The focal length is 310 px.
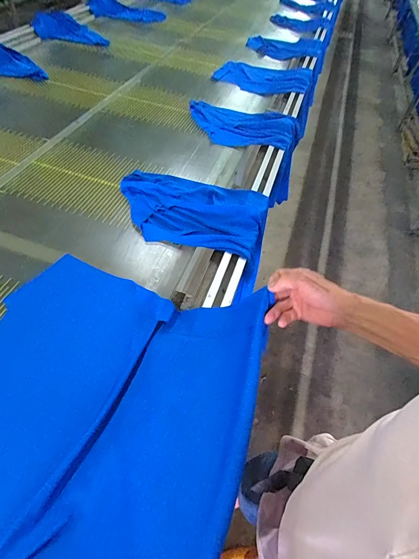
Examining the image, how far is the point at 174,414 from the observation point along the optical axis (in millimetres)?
489

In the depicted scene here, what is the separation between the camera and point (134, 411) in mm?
507

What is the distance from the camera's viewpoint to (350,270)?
178.4 cm

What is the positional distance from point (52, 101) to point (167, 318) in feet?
3.17

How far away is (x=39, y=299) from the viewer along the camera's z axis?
1.998 ft

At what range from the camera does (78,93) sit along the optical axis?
1.13 m

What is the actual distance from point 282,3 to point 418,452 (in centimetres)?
287.8

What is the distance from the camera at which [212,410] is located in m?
0.47

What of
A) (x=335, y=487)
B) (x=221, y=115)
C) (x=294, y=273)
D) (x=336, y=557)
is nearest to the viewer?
(x=336, y=557)

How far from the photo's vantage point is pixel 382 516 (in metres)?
0.21

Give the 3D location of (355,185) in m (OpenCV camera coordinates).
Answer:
(1.133, -0.729, 2.421)

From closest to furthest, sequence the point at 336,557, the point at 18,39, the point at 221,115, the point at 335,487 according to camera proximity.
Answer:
the point at 336,557
the point at 335,487
the point at 221,115
the point at 18,39

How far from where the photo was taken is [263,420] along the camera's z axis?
4.103ft

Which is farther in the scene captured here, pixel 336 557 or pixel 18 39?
pixel 18 39

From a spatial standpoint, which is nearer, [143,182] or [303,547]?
[303,547]

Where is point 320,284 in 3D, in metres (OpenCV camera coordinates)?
(0.156, 0.007, 0.437)

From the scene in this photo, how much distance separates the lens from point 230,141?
1033mm

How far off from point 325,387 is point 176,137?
1155mm

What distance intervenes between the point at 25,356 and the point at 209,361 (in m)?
0.33

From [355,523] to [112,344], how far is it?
1.462 ft

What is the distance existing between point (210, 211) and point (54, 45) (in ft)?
4.37

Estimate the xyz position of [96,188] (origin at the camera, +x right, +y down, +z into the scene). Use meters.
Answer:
(-0.297, -0.239, 0.820)

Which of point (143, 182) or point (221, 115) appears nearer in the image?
point (143, 182)
